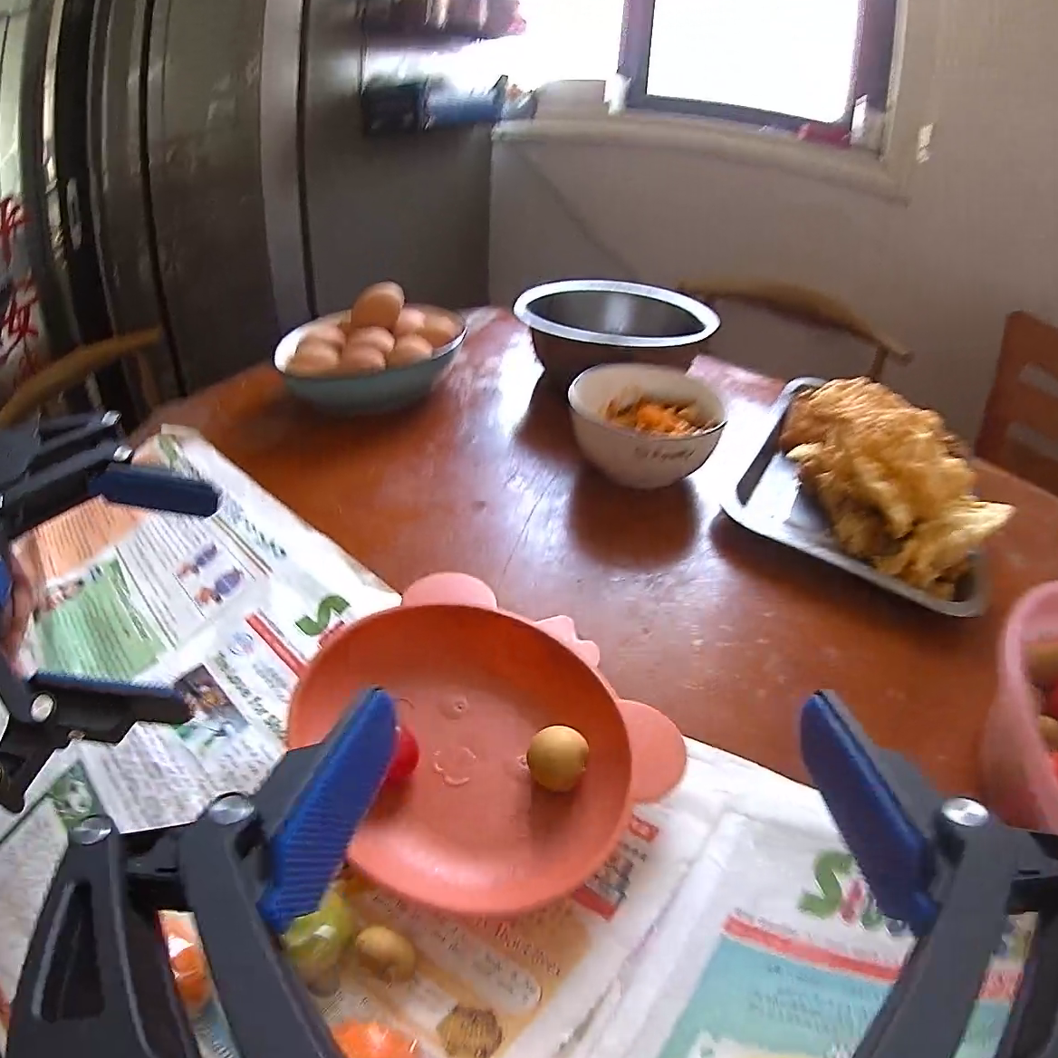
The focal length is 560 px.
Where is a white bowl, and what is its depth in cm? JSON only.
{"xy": [636, 458], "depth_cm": 35.7}
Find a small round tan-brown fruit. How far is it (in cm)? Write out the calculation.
Pixel: (555, 753)
Opposite edges: (527, 750), (585, 765)
Span in pixels = √((585 - 527)² + (765 - 750)²) = 60 px
True span ≈ 2.4 cm
Distance from the camera = focal length · true span / span in pixels = 560 · 2.4 / 60 = 22.4 cm
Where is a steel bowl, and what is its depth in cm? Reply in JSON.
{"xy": [660, 315], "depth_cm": 53.8}
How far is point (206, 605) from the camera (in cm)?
27.4
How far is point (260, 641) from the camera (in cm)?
25.9
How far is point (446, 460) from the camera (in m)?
0.408
